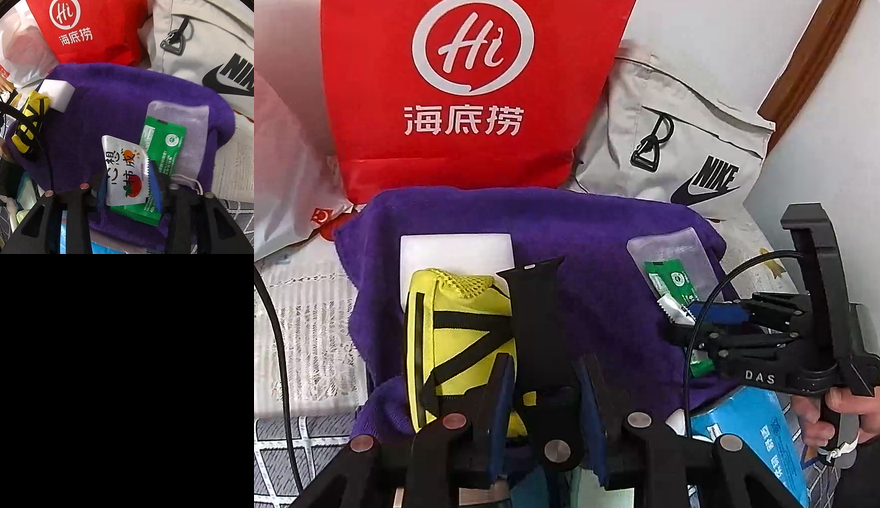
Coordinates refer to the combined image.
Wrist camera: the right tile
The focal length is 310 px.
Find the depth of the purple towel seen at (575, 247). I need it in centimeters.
The depth is 29.1 centimeters.
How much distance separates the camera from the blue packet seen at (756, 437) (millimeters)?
Depth: 167 millimeters.
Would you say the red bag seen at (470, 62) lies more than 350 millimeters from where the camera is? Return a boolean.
False
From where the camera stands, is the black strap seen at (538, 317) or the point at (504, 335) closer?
I'd say the black strap seen at (538, 317).
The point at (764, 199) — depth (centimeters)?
The point at (764, 199) sits about 61.1 centimeters away.
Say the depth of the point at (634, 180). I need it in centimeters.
The depth is 31.8 centimeters.
